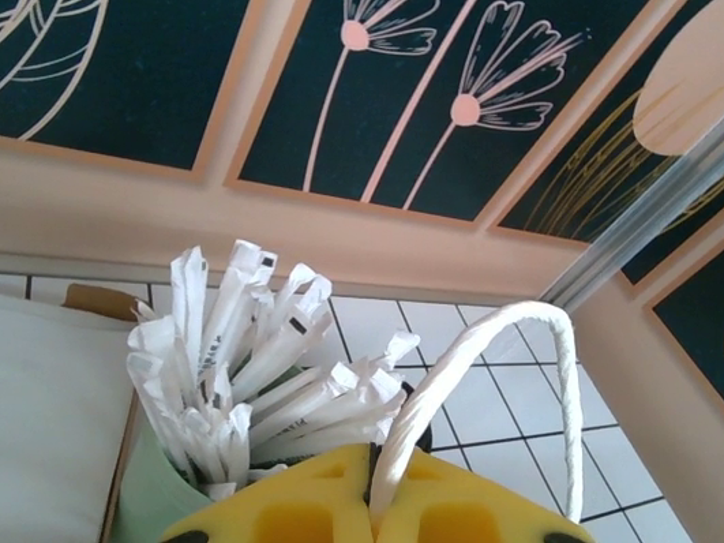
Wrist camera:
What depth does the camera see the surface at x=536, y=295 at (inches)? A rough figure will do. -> 35
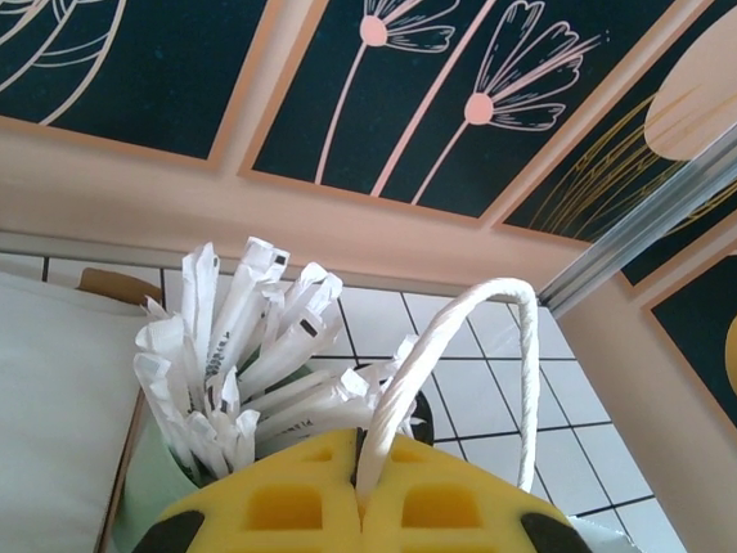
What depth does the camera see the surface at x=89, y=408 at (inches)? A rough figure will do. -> 14
